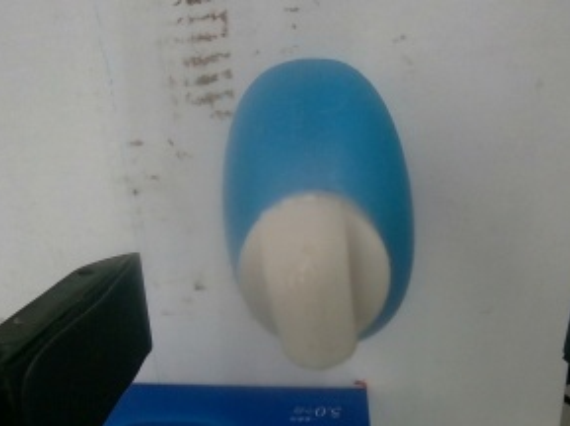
Give your best guess for how wide the white cap is. Give it in centimeters. -> 3.0
Tell me the distance from the viewpoint to the bottle. Give it in centimeters. -> 8.8
